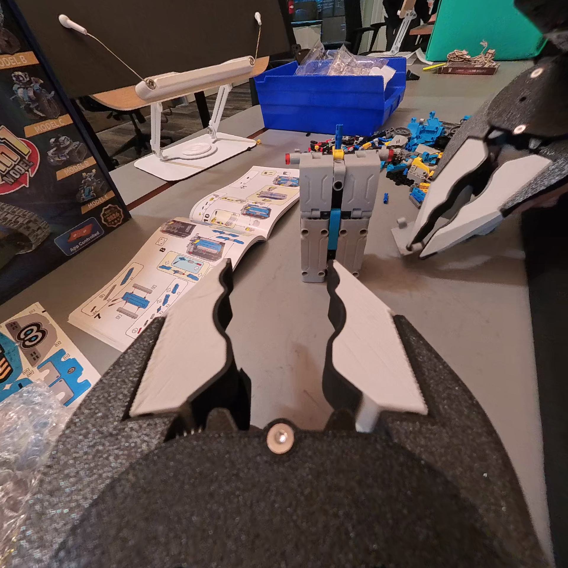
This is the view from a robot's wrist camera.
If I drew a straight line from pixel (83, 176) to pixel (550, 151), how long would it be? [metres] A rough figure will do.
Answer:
0.44 m
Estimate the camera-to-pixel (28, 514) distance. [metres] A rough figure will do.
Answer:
0.10 m
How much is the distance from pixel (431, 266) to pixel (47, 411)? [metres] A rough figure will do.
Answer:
0.34 m
